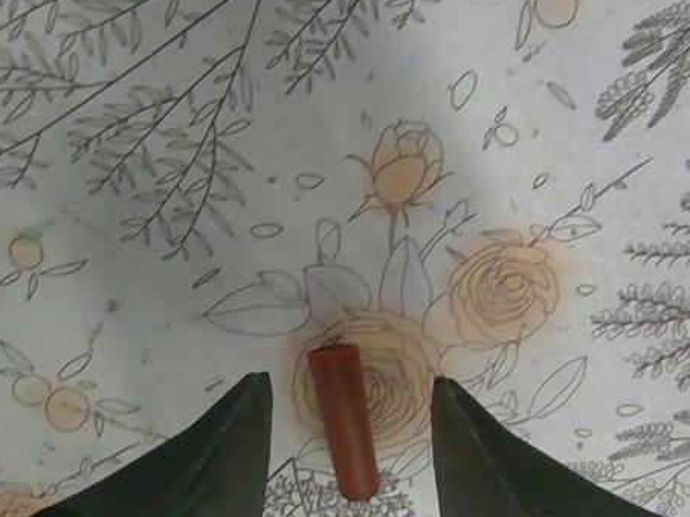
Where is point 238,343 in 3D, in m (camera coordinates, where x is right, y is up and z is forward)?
(-0.026, -0.021, 0.163)

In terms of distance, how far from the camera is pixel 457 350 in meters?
0.163

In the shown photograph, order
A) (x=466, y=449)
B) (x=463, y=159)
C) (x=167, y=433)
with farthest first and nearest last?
1. (x=167, y=433)
2. (x=463, y=159)
3. (x=466, y=449)

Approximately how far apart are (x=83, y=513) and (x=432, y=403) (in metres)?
0.094

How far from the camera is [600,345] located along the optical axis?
16.3cm

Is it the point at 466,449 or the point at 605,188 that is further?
the point at 605,188

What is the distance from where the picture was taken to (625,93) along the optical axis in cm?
14.6

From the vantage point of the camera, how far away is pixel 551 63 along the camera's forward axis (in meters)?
0.144

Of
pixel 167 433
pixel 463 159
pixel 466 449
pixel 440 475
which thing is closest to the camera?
pixel 466 449

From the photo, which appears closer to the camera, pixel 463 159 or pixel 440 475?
pixel 440 475

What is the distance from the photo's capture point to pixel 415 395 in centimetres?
16.7

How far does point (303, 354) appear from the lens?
164 mm

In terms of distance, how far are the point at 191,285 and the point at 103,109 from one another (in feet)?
0.144

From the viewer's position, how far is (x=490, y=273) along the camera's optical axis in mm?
158

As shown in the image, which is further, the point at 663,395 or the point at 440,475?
the point at 663,395

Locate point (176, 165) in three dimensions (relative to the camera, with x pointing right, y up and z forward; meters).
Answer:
(-0.038, 0.021, 0.150)

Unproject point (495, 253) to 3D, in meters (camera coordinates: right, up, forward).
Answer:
(0.036, 0.001, 0.156)

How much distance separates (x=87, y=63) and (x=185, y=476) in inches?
3.85

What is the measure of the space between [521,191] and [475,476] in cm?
8.2

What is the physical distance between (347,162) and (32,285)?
0.265 ft

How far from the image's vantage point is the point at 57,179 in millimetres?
151

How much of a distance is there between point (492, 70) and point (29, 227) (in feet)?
0.364

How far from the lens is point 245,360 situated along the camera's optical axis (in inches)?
6.46
